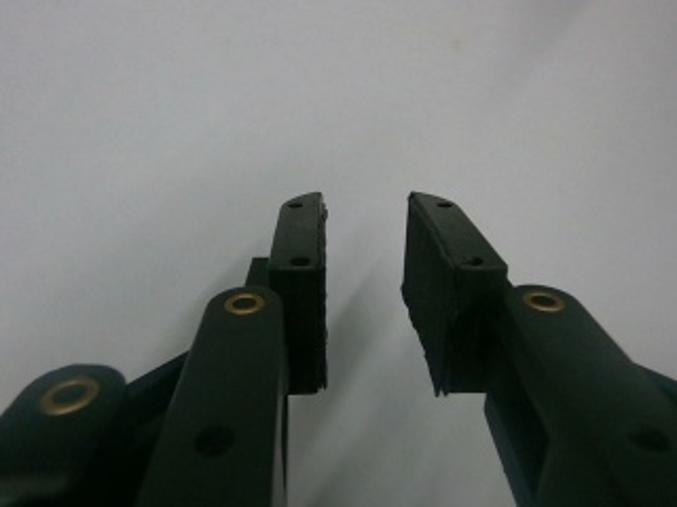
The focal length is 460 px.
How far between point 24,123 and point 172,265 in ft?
0.23

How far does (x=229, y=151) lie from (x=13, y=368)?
8.4cm

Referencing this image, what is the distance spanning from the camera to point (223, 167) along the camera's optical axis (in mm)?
143

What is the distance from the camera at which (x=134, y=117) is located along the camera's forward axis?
0.486 ft

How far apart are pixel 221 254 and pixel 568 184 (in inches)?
4.70

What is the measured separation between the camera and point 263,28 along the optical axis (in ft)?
0.57

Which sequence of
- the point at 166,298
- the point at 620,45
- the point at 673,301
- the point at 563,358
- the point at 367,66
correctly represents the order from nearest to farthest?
the point at 563,358 → the point at 166,298 → the point at 673,301 → the point at 367,66 → the point at 620,45

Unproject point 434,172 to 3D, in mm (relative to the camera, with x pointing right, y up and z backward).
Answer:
(32, 27, -154)

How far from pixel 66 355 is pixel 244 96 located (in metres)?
0.10

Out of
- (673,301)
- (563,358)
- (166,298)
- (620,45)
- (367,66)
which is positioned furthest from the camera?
(620,45)

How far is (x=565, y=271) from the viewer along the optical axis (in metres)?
0.14

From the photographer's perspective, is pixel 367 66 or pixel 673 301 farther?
pixel 367 66

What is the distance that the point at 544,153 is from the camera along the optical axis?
0.540ft

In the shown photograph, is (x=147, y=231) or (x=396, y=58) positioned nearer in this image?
(x=147, y=231)

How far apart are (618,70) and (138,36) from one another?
7.59 inches

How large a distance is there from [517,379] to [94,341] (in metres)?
0.10

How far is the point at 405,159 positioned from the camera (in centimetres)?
15.5

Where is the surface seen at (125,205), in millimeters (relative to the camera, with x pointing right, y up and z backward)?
(-62, 14, -133)

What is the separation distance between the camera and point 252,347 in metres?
0.07

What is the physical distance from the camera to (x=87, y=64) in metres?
0.16

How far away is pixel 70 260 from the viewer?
4.84 inches

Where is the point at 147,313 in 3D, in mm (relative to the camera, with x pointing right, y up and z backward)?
(-50, -16, -119)
